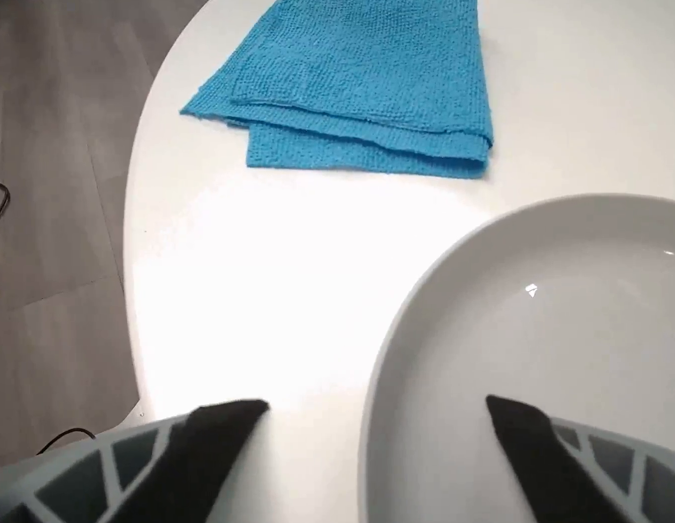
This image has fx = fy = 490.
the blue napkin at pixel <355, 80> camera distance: 224 mm
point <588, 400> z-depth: 127 mm
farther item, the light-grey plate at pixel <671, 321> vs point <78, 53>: Point <78, 53>
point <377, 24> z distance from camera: 253 mm
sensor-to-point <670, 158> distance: 211 mm
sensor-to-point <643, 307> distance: 147 mm
